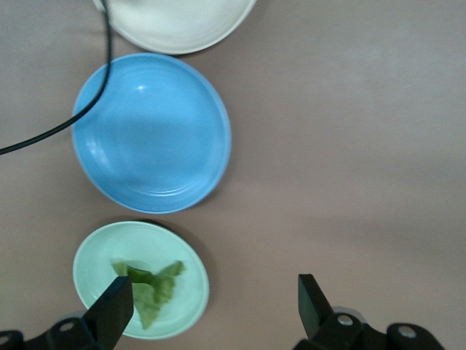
| forward distance from the jaw tips along the gripper's axis to the blue plate at (x=153, y=144) (centimeters) | 21.2 |
| the mint green plate at (x=149, y=247) distance along gripper axis (centimeters) | 23.6 |
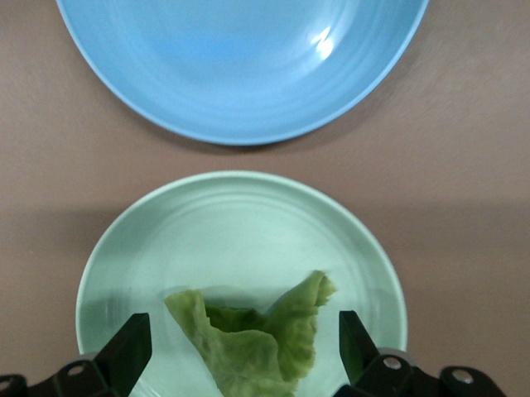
| forward distance from the jaw tips along the gripper's axis to the blue plate at (x=228, y=72) (centimeters) | 3.6 |
| the mint green plate at (x=240, y=236) distance along gripper axis (centimeters) | 3.9 |
